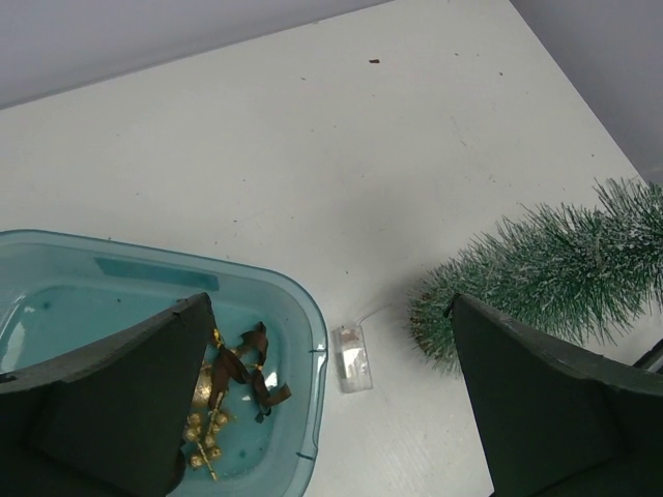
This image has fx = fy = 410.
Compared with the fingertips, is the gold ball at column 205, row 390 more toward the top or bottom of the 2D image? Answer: Bottom.
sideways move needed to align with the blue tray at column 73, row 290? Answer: Left: 11.5 inches.
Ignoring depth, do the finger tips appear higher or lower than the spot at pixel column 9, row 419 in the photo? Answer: Higher.
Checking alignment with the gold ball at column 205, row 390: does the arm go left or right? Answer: Left.
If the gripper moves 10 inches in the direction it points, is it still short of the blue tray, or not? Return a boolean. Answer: False
